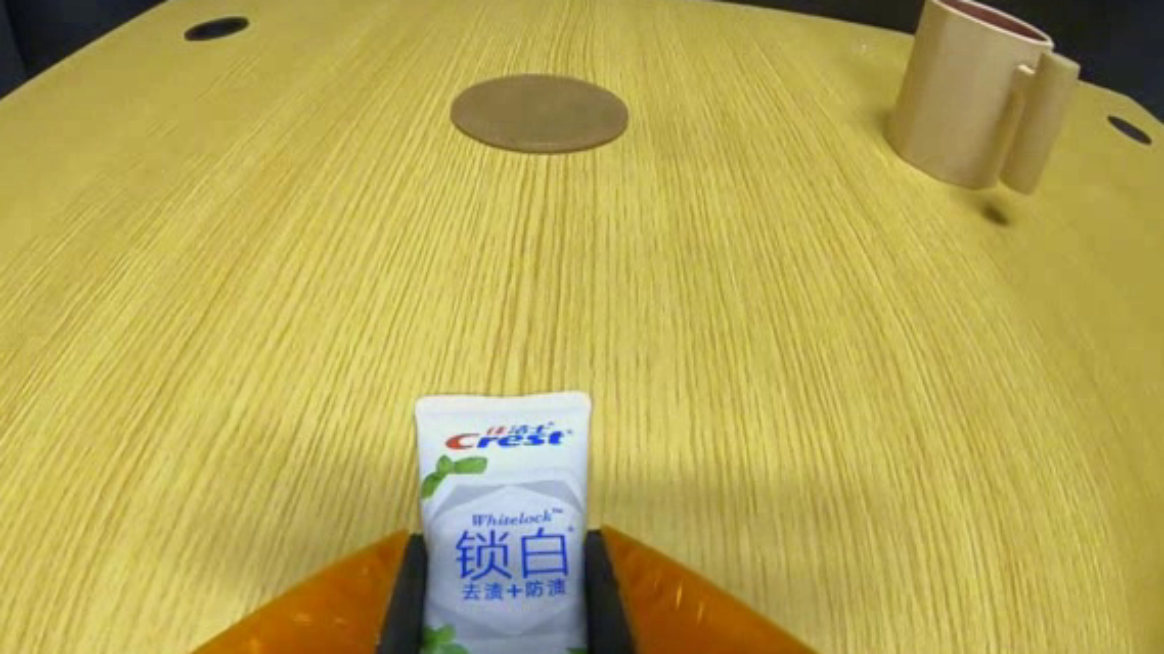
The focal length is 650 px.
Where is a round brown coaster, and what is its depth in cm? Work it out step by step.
Location: (539, 115)
Edge pixels: (451, 114), (629, 114)
Apparent size = 629 − 451 = 178 px
Actual size ≈ 9.9 cm
Distance = focal length × actual size ÷ apparent size = 650 × 9.9 ÷ 178 = 36.2 cm
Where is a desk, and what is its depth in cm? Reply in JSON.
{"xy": [133, 350], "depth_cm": 20.6}
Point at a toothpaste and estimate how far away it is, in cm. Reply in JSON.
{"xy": [502, 636], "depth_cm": 11.1}
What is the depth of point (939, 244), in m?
0.269
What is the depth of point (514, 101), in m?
0.361
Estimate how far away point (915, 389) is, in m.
0.201
